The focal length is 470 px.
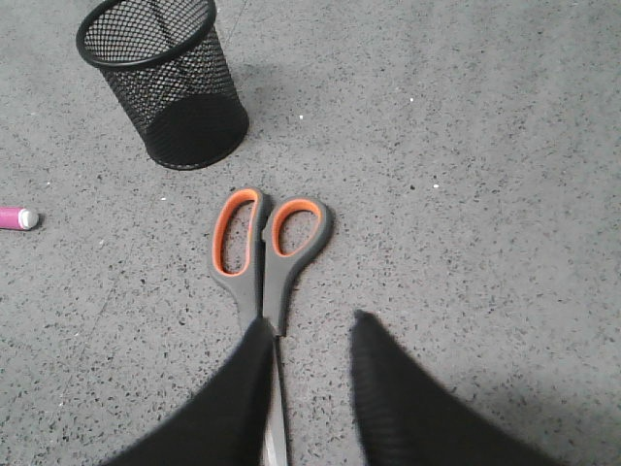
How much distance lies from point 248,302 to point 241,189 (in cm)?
8.3

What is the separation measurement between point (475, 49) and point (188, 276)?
285mm

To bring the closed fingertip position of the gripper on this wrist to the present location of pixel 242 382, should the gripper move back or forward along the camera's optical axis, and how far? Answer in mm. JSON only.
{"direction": "back", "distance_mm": 23}

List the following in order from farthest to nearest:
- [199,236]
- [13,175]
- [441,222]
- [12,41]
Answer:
[12,41], [13,175], [199,236], [441,222]

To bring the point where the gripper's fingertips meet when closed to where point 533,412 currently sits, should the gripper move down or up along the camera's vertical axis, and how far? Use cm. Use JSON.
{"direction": "down", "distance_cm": 5.7}

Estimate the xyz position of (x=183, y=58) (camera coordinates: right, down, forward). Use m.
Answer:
(-0.078, -0.098, 0.287)

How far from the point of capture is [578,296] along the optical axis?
25.5cm

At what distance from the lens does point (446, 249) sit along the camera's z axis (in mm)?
283

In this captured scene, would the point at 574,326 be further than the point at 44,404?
No

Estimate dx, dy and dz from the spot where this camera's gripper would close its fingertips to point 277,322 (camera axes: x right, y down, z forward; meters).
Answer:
(-0.021, 0.024, 0.147)

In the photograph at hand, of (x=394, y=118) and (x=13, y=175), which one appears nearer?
(x=394, y=118)

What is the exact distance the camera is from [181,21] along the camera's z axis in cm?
32.2

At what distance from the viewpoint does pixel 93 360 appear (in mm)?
278

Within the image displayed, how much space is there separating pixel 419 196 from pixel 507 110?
9.9 centimetres

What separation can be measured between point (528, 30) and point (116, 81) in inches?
12.45

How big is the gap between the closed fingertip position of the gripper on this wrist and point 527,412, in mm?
159

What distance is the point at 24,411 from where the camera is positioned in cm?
26.6

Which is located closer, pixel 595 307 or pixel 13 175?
pixel 595 307

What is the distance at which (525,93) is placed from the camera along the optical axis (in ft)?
1.139

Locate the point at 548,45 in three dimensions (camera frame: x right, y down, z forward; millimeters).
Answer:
(183, -138, 373)

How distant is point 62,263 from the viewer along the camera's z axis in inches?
12.70

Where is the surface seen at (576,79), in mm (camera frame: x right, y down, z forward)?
(190, -104, 347)

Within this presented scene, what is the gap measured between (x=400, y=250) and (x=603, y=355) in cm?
11.4

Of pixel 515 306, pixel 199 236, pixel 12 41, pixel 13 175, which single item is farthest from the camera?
pixel 12 41

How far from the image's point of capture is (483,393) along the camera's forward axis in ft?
0.768

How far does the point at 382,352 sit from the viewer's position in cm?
10.0

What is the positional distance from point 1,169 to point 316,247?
11.01 inches
